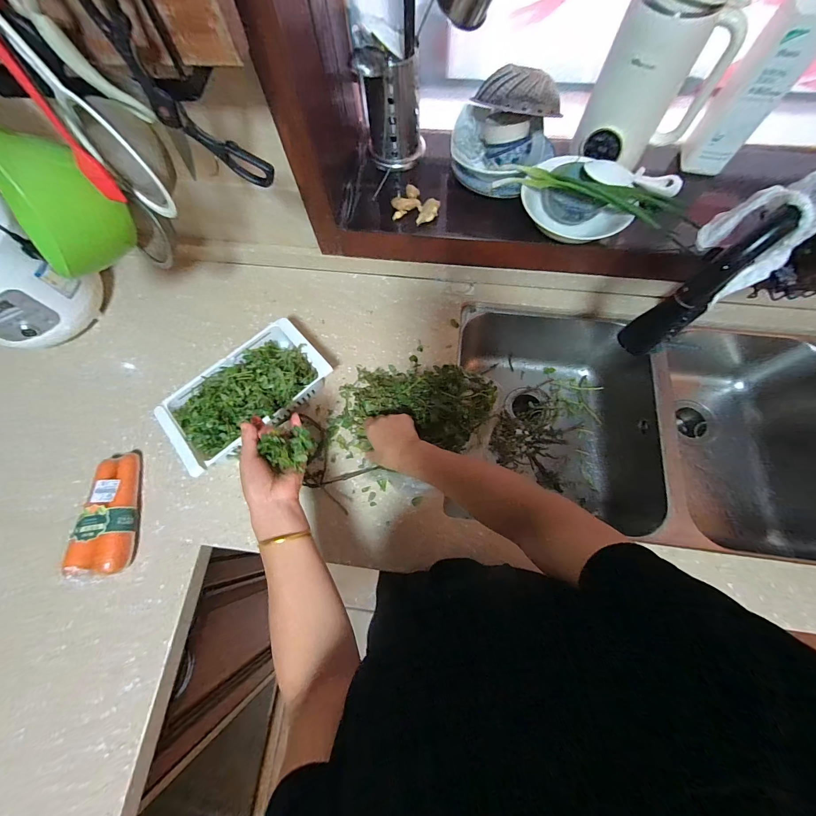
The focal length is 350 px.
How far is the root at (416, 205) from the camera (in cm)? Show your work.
Edge pixels: (390, 204), (440, 204)
Actual size ≈ 9.5 cm
Size in the image = 440 - 390 = 50 px
Distance from the camera = focal length × actual size / size in the image = 350 × 9.5 / 50 = 66.5 cm
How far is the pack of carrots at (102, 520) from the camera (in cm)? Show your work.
Edge pixels: (134, 450), (92, 575)
Actual size ≈ 22.1 cm
Size in the image = √((134 - 92)² + (575 - 450)²) = 132 px
Distance from the camera = focal length × actual size / size in the image = 350 × 22.1 / 132 = 58.6 cm
